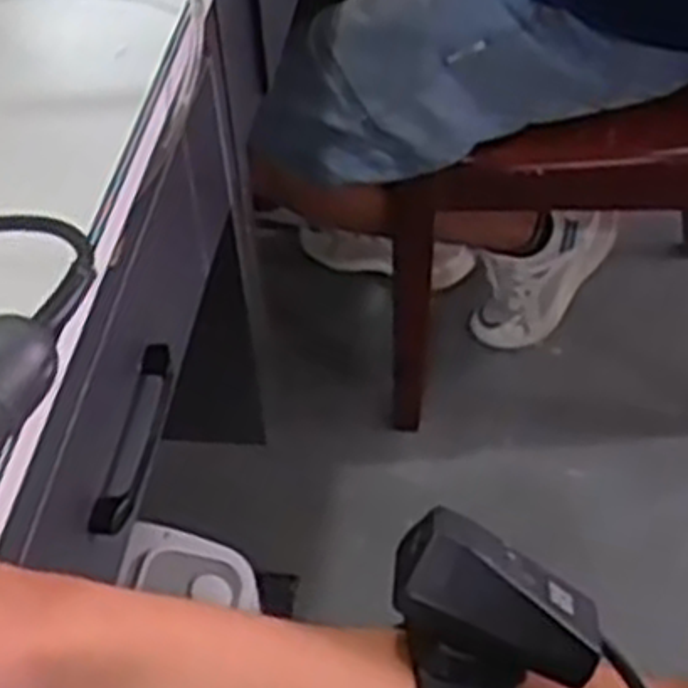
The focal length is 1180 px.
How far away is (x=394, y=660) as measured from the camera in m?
0.38

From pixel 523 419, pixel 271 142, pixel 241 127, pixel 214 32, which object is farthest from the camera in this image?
pixel 523 419

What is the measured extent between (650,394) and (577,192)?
0.38 m

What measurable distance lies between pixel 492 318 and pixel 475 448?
0.860 feet

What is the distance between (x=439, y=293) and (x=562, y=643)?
1.44m

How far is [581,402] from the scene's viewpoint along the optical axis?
159.9cm

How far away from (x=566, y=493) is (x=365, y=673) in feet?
3.85

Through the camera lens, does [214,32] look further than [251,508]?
No

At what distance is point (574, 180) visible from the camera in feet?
4.40

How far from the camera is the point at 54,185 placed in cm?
54.6

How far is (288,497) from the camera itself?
60.91 inches

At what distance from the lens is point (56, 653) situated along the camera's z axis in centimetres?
31.6

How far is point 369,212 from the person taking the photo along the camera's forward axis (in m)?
1.37

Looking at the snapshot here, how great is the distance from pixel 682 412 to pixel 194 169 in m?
1.02

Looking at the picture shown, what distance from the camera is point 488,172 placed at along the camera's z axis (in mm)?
1317

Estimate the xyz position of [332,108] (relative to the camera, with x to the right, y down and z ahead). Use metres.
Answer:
(-0.013, -0.257, 1.283)

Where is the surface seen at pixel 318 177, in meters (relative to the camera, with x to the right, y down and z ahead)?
(-0.028, -0.182, 1.286)

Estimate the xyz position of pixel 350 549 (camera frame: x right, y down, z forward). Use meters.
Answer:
(0.008, 0.256, 1.477)

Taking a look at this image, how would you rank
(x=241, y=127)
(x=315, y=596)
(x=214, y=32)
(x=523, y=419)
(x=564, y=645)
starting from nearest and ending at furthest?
(x=564, y=645) → (x=214, y=32) → (x=241, y=127) → (x=315, y=596) → (x=523, y=419)

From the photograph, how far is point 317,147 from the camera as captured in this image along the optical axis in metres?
1.29

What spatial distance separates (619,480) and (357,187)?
0.53m
